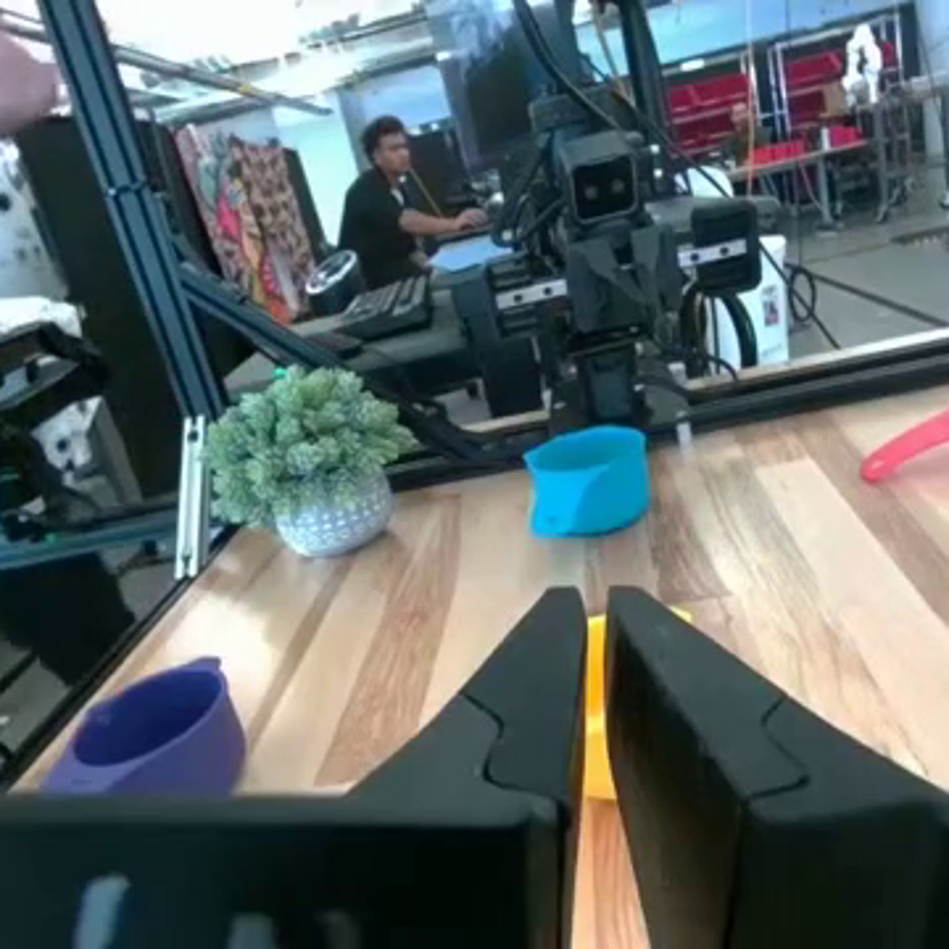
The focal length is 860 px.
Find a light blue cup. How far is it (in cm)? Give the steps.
Location: (589, 470)
Edge pixels: (535, 486), (646, 476)
Size in pixels = sqrt((646 - 535)^2 + (486 - 476)^2) = 111 px
True size: about 7.9 cm
Depth = focal length * true size / size in pixels = 860 * 7.9 / 111 = 61.2 cm
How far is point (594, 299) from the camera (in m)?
0.565
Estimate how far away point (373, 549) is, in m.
0.670
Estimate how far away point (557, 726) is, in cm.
6.9
